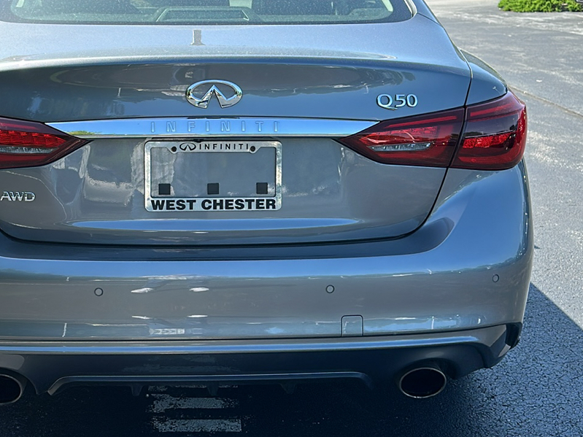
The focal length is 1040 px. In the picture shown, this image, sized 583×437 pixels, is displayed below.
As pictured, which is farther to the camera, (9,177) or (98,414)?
(98,414)

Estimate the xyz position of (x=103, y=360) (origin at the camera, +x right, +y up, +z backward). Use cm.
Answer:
(-49, -37, -271)

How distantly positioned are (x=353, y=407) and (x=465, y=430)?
15.2 inches

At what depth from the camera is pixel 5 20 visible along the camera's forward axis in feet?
10.4

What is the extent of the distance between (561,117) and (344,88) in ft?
24.3

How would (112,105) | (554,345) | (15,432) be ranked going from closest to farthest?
(112,105)
(15,432)
(554,345)

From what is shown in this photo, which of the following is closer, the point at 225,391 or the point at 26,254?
the point at 26,254

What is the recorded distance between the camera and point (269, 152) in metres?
2.70

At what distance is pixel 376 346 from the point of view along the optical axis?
2771 mm

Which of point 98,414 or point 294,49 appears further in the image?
point 98,414

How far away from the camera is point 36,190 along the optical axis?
269 centimetres

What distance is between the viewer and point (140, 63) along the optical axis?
2674 mm

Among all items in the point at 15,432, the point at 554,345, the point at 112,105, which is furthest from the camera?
the point at 554,345

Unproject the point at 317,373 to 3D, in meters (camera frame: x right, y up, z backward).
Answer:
(0.07, -0.42, -2.81)

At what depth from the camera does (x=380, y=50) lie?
2916mm

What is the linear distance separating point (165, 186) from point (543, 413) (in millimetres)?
1639

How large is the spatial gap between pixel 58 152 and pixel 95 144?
10cm

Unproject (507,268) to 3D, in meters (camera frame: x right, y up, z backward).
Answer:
(0.59, -0.14, -2.89)

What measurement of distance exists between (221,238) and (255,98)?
0.38m

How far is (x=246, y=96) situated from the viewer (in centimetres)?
267

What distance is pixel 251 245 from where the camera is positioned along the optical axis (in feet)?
9.03

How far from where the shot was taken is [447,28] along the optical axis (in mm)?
20387

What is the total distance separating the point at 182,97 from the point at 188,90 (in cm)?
3
